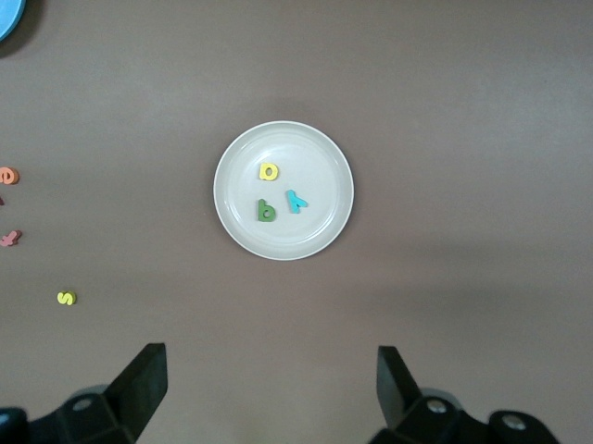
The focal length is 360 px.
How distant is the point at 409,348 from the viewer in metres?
0.569

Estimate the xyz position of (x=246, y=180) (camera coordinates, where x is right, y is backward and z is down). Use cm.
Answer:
(-7.6, -52.7, -6.3)

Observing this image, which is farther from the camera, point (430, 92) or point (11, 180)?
point (11, 180)

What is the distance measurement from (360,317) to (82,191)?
1.550 feet

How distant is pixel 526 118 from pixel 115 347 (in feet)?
2.384

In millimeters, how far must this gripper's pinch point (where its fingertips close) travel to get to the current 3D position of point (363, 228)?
394

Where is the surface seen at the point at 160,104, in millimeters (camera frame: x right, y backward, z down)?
(-200, -517, -172)

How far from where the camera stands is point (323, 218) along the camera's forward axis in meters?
0.530

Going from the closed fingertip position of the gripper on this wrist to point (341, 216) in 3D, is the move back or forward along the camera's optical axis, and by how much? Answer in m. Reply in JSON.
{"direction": "forward", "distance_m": 0.354}

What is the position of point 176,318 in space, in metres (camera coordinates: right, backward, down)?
(-0.198, -0.577, 0.154)

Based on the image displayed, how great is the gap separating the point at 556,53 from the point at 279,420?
2.285ft

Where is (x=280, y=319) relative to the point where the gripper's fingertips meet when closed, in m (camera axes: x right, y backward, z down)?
(-0.019, -0.406, 0.093)

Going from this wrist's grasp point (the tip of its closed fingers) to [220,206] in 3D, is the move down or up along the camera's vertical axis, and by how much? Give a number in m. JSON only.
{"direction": "up", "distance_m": 0.084}

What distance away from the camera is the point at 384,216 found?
0.535 metres

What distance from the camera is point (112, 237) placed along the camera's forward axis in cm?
55.5

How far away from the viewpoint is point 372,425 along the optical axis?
598 millimetres

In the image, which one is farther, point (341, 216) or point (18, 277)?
point (18, 277)

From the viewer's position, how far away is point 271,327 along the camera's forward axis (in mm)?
573

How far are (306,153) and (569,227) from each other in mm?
407

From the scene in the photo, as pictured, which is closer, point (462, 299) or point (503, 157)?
point (503, 157)

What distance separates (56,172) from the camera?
53.9 centimetres

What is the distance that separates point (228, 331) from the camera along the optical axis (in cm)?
57.8

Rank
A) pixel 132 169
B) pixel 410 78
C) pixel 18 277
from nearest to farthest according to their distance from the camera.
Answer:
pixel 410 78
pixel 132 169
pixel 18 277

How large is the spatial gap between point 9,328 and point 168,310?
0.895 feet

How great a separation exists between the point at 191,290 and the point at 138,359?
0.453 meters

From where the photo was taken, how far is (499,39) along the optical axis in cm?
48.7

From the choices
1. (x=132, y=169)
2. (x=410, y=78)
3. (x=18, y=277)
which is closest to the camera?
(x=410, y=78)
